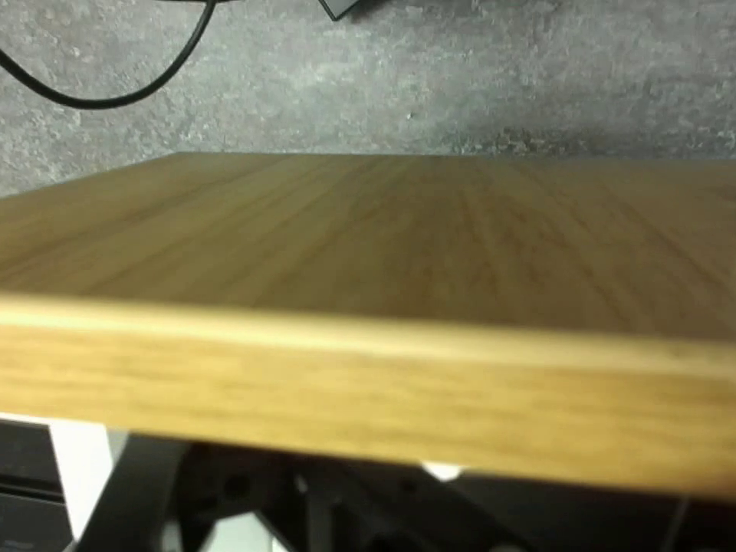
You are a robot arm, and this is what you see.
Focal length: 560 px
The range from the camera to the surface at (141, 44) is 880 millimeters.
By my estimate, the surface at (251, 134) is 897 millimeters from the camera.
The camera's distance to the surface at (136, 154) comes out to 938 millimeters.
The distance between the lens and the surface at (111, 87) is 910 millimeters.
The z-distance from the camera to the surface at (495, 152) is 846 millimeters.
